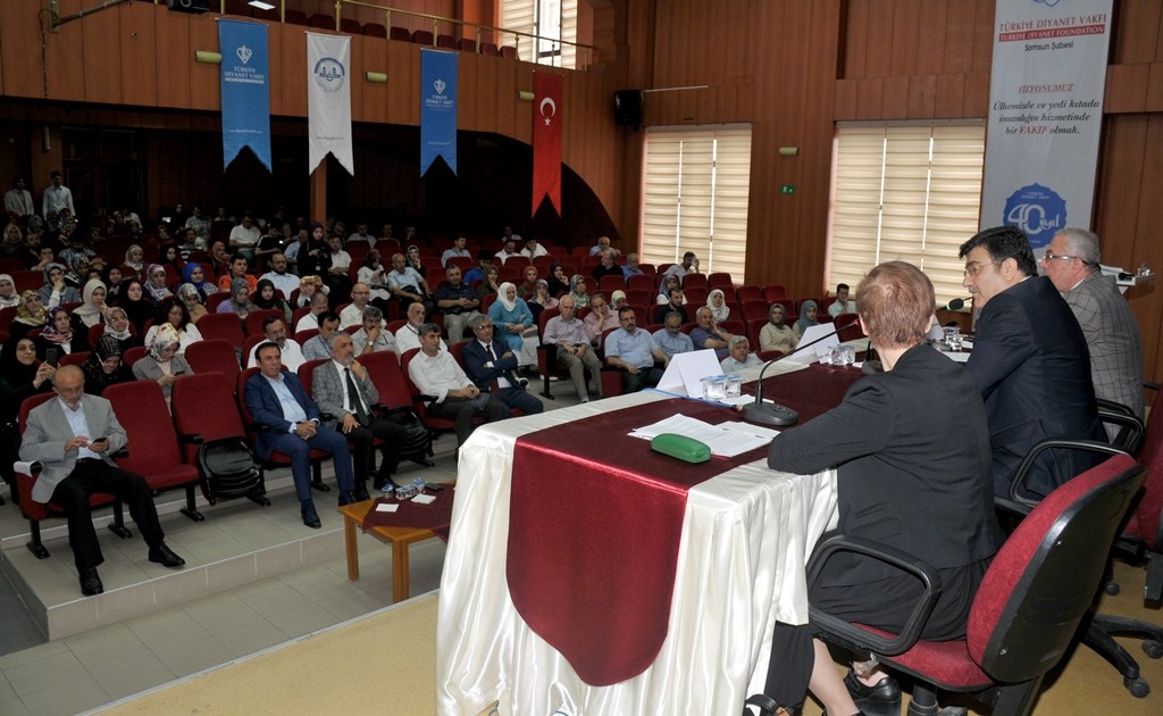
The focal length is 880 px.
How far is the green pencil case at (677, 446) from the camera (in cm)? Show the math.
Edge pixels: (651, 439), (711, 458)
Real span: about 15.6 cm
Apparent span = sqrt((711 - 651)^2 + (458 - 439)^2) = 63 px
Distance = focal length * real span / apparent span = 880 * 15.6 / 63 = 217.9 cm
